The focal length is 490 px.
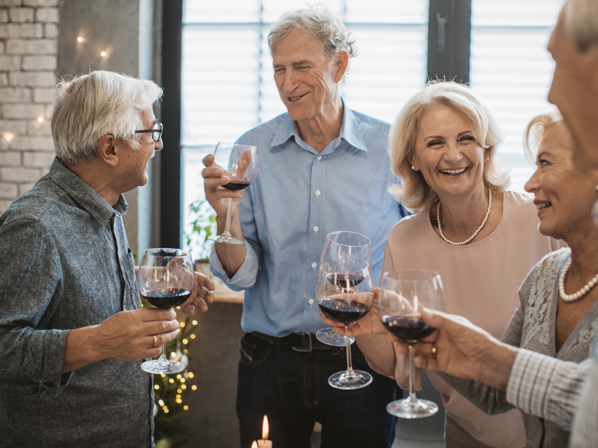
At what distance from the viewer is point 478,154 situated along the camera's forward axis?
1583 millimetres

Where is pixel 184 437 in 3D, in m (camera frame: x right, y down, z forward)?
(-0.76, 1.42, 3.25)

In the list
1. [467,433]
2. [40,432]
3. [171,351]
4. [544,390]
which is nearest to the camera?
[544,390]

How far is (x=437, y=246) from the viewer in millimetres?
1666

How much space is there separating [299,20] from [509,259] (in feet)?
3.79

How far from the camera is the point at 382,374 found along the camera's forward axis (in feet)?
5.58

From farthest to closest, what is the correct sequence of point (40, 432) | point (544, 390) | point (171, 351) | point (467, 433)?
point (171, 351)
point (467, 433)
point (40, 432)
point (544, 390)

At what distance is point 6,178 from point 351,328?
2.71 metres

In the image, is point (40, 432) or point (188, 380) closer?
point (40, 432)

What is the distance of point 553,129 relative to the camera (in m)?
1.16

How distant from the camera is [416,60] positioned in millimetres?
3031

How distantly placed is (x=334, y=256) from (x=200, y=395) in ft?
7.76

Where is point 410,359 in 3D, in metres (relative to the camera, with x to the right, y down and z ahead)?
(0.23, 0.28, 1.01)

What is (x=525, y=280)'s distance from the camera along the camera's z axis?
4.11 feet

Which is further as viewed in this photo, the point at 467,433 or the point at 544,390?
the point at 467,433

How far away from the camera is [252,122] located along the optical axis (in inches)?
125

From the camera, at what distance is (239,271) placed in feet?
6.02

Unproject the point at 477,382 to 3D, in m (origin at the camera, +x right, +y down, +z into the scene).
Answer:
(0.43, 0.38, 1.17)

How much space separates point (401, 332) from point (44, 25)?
3.00 m

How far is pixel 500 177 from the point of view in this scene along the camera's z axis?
1681 millimetres

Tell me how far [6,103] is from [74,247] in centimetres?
220

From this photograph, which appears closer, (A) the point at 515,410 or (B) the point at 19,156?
(A) the point at 515,410

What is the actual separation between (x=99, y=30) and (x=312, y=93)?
1.75m
